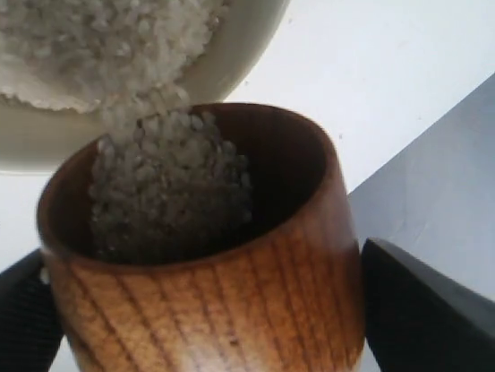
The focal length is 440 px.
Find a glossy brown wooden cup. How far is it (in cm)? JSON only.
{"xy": [218, 309], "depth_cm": 7.5}
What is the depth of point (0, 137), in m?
0.14
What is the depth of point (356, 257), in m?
0.10
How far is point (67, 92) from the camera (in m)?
0.15
